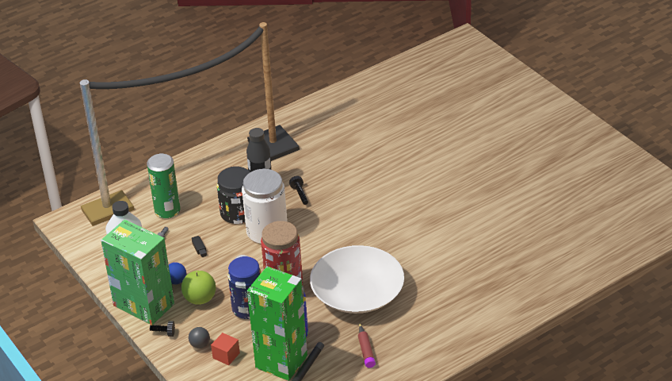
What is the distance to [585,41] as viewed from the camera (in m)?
4.591

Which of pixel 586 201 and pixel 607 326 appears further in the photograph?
pixel 607 326

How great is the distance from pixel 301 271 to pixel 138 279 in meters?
0.312

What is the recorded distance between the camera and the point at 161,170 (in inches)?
117.36

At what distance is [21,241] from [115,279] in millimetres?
1260

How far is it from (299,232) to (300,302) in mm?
375

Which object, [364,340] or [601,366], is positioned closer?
[364,340]

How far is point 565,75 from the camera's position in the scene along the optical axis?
14.651ft

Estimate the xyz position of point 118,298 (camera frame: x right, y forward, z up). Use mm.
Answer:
(-411, 2857, -203)

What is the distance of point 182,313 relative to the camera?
286.5 cm

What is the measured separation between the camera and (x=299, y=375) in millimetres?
2715

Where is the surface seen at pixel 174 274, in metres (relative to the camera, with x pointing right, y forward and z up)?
(-0.308, 2.895, -0.160)

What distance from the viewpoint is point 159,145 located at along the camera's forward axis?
429.3 cm

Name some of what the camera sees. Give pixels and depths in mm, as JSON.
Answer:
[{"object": "ball", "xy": [177, 272], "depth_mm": 2896}, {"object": "jar", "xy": [282, 248], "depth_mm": 2796}]

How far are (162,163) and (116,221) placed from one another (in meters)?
0.194

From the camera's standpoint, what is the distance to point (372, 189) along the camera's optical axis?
311.3 cm

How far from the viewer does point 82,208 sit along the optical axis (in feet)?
10.113

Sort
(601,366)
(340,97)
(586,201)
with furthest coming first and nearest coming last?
(601,366), (340,97), (586,201)
